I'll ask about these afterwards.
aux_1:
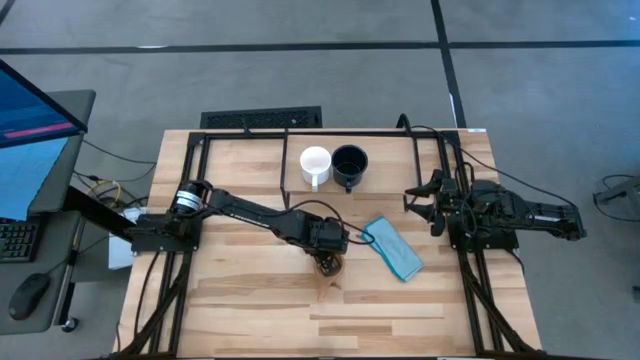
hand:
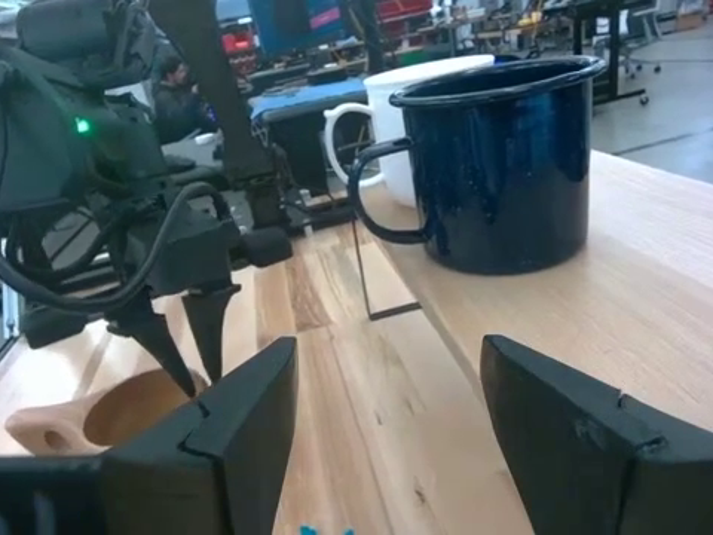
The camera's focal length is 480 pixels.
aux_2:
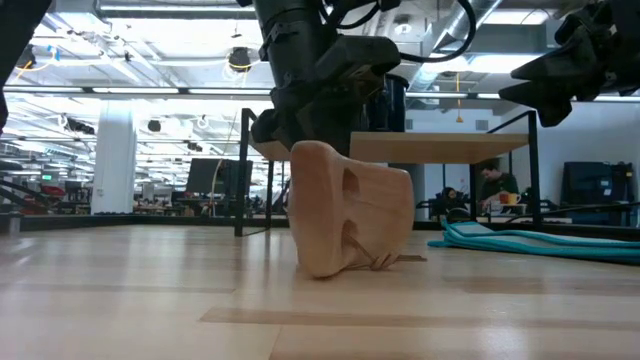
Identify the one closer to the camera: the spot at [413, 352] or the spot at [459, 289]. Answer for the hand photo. Between the spot at [413, 352] and the spot at [459, 289], the one closer to the camera is the spot at [459, 289].
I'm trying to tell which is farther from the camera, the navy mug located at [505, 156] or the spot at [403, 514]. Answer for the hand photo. Between the navy mug located at [505, 156] and the spot at [403, 514], the object deeper in the scene is the spot at [403, 514].
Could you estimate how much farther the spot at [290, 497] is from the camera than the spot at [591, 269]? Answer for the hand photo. Along the optical axis, the spot at [290, 497] lies beyond the spot at [591, 269] by 91 millimeters.
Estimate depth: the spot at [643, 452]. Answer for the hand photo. The spot at [643, 452] sits 59 millimeters from the camera.
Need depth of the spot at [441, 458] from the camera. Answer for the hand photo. Looking through the camera, the spot at [441, 458] is about 332 millimeters away.
